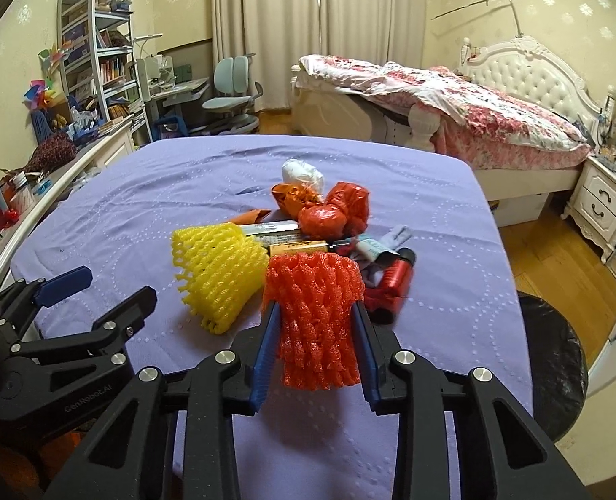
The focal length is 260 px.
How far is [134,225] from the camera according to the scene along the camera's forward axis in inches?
11.44

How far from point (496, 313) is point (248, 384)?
0.689ft

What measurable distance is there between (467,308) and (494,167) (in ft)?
3.096

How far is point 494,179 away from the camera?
33.40 inches

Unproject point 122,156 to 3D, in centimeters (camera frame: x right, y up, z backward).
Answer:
(-92.2, 45.6, -98.6)

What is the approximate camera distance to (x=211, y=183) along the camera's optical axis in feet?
1.179

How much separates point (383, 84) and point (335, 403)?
962mm

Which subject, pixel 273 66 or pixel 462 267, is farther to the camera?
pixel 273 66

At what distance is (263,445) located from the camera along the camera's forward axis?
125mm

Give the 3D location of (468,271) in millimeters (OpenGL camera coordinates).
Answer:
(153, -21, -215)

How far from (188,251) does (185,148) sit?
1.440 feet

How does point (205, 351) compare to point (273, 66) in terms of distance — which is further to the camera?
point (273, 66)

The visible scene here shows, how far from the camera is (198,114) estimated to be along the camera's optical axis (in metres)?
2.349

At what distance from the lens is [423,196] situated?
1.019ft

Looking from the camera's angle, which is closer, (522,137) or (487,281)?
(487,281)

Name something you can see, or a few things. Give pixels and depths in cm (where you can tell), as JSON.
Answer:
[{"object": "nightstand", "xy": [603, 208]}, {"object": "bed", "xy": [464, 99], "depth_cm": 73.7}, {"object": "chair", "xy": [232, 94], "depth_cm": 215.8}, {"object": "black-bagged bin", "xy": [556, 352]}, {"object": "red bottle", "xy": [396, 284], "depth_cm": 18.7}, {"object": "orange foam net", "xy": [316, 280]}]

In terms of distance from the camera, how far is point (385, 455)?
0.115 meters

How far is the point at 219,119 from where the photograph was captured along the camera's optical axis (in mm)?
2428
